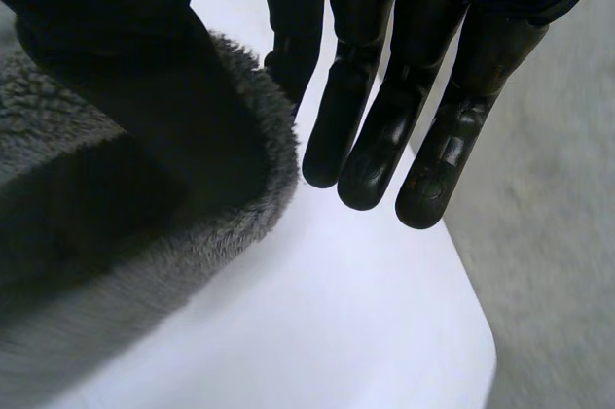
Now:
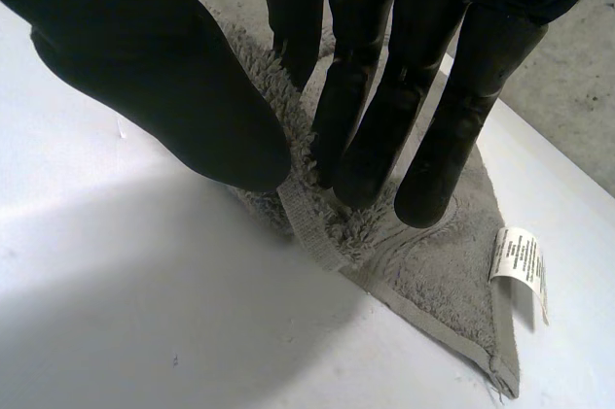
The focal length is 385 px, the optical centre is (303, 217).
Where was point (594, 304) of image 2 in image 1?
[278, 274]
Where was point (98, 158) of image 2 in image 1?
out of view
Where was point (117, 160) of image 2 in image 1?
out of view
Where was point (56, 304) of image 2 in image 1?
out of view
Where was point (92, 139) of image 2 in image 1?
out of view
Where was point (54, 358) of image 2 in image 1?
out of view
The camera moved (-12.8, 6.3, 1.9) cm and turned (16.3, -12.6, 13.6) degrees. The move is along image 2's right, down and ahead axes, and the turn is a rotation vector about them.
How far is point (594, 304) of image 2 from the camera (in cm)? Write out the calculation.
Match in image 1: (278, 274)
Lens distortion: small
With the camera's turn undone = (278, 274) rotated by (-16.3, 12.6, -13.6) degrees = (394, 390)
Shift in x = 394 - 594 = -200 px
Pixels from centre = 394 - 303 = 91 px
Depth = (focal length * move right - pixels from centre * move ahead) / shift = (385 * (-12.8) - 91 * 1.9) / (-200) = (-4928 - 172.9) / (-200) = -5100.9 / (-200) = 25.5 cm
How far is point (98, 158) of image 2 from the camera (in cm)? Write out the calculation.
Match in image 1: out of view, so can't triangulate
Estimated depth ≈ 13.8 cm
